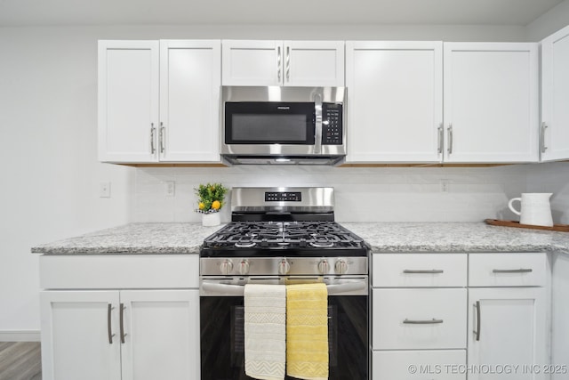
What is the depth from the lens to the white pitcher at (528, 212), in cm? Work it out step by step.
Edge pixels: (507, 205), (550, 206)
Actual span across the line of sight ≈ 28.2 cm
Span in pixels = √((550 - 507)² + (206 - 205)²) = 43 px
Focal length ≈ 270 px
Distance from the camera = focal length × actual span / span in pixels = 270 × 28.2 / 43 = 177.1 cm
